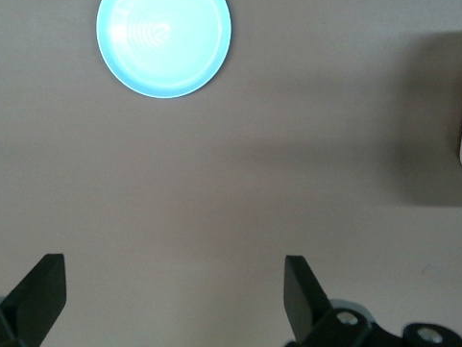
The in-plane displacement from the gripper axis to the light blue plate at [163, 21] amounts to 3.8cm to the left and 19.0cm up.
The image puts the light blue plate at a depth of 51.9cm.
